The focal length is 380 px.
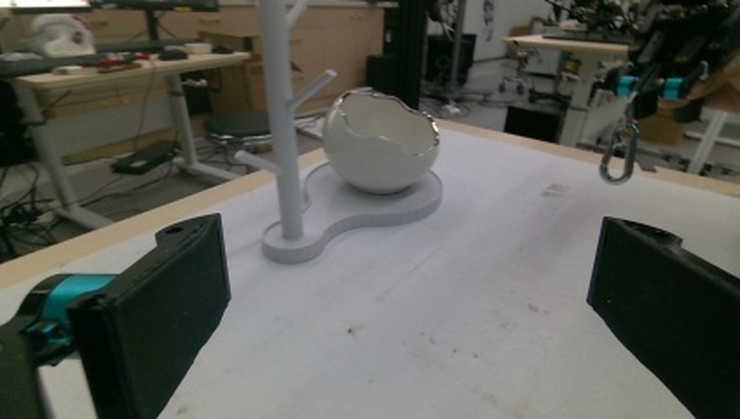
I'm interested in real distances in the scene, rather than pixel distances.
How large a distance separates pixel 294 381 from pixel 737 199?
1.953 ft

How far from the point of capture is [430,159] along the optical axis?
416 mm

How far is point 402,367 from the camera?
9.57 inches

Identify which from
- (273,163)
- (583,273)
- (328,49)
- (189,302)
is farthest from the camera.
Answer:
(328,49)

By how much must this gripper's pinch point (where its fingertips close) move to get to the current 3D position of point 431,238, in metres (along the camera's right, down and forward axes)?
(0.053, 0.024, 0.268)

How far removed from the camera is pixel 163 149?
1969 mm

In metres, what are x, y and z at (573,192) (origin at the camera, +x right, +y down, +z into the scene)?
(0.264, -0.020, 0.485)

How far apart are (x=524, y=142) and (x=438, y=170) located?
27.3cm

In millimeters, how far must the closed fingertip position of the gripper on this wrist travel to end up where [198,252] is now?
58

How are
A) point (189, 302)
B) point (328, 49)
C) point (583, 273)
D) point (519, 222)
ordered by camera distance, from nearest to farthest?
point (189, 302) < point (583, 273) < point (519, 222) < point (328, 49)

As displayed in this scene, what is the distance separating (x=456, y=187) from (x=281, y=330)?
30.3 centimetres

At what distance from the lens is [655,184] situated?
523 millimetres

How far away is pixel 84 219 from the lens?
1.479 m

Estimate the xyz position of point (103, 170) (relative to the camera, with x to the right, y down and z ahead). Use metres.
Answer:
(-1.427, -0.204, 2.022)

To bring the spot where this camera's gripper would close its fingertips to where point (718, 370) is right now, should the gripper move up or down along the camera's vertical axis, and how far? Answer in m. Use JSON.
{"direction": "down", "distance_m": 0.020}

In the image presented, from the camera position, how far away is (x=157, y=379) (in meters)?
0.061

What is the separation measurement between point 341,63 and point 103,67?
7.276ft

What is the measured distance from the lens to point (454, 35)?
140.75 inches

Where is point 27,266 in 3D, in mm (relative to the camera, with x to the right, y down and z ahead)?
(-294, 50, 323)

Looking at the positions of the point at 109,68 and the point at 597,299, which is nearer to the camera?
the point at 597,299

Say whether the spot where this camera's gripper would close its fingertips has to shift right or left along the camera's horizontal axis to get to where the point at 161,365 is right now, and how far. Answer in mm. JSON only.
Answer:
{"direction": "left", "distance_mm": 45}

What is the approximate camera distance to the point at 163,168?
2.062 metres

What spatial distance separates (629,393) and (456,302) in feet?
0.393

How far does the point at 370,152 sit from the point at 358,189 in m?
0.067

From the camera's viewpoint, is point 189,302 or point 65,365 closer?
point 189,302

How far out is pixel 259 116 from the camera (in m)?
1.415

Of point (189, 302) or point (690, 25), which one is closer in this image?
point (189, 302)
